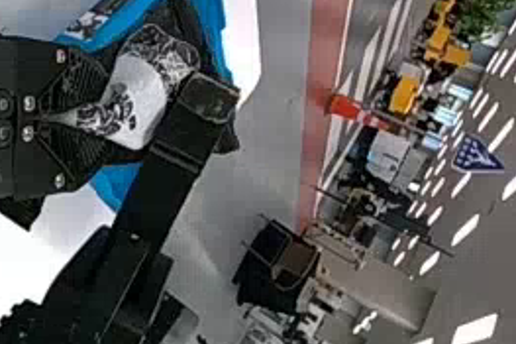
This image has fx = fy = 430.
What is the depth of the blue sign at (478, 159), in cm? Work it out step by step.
Physical size: about 36.2 cm
Edges: (478, 138), (478, 172)
Size in the image = 172 - 138 = 34 px
Depth = focal length * physical size / size in the image = 430 * 36.2 / 34 = 457.8 cm
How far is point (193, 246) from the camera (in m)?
3.36
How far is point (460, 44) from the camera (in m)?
9.80
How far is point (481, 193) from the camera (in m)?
6.73
